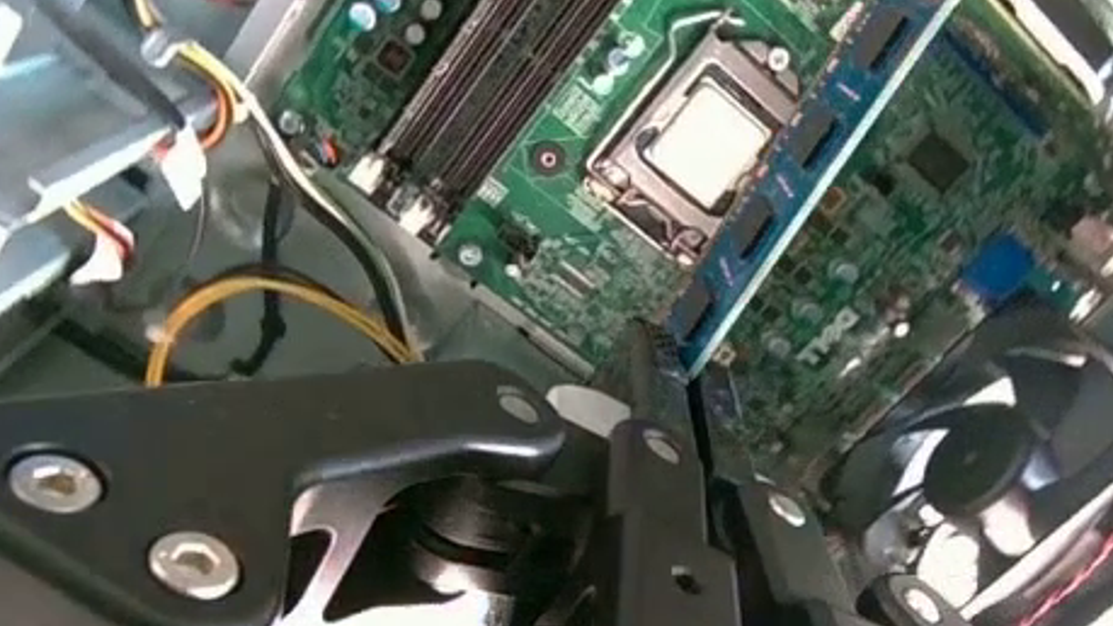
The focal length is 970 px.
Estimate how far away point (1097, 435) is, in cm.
24.7
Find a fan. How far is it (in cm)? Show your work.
Location: (1017, 433)
Edge pixels: (871, 571), (1104, 348)
Apparent size = sqrt((1104 - 871)^2 + (571 - 348)^2) = 323 px
Physical size: about 9.1 cm
Depth = focal length * physical size / apparent size = 970 * 9.1 / 323 = 27.3 cm
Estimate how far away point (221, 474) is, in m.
0.084
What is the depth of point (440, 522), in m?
0.113
